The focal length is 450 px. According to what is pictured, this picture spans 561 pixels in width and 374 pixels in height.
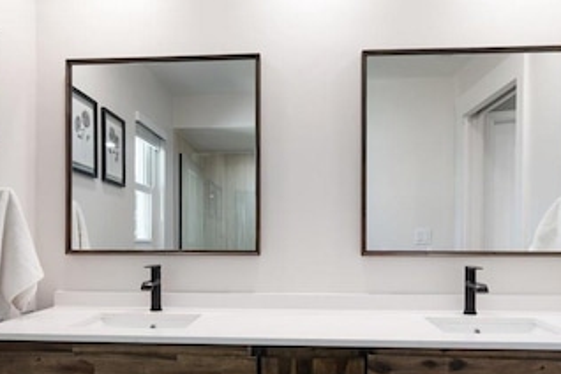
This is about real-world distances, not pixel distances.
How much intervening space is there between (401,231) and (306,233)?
1.25 ft

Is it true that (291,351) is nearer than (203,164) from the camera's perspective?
Yes

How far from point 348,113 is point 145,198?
2.97 ft

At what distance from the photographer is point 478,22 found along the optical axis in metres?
1.91

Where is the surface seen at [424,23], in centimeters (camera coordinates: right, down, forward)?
(57, -63, 192)

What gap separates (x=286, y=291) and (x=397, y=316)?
0.45 m

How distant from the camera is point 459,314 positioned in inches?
66.3

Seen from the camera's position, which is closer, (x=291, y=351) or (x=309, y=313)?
(x=291, y=351)

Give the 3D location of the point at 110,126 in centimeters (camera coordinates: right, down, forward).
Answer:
(-72, -24, 194)

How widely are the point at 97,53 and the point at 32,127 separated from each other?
42cm

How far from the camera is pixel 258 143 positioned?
1.87 m

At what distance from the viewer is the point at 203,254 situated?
1.84 metres

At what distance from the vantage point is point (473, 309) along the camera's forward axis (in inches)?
65.9

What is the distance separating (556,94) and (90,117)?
74.1 inches

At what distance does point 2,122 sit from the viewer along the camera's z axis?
1747 millimetres

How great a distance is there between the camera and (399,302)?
1768 millimetres

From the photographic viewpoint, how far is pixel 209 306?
1.80 m

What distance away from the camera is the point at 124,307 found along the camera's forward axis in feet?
5.92

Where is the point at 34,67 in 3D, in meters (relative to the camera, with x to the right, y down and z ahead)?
(-1.05, -0.49, 1.98)

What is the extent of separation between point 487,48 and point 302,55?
2.37 feet

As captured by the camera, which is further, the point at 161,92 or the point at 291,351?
the point at 161,92
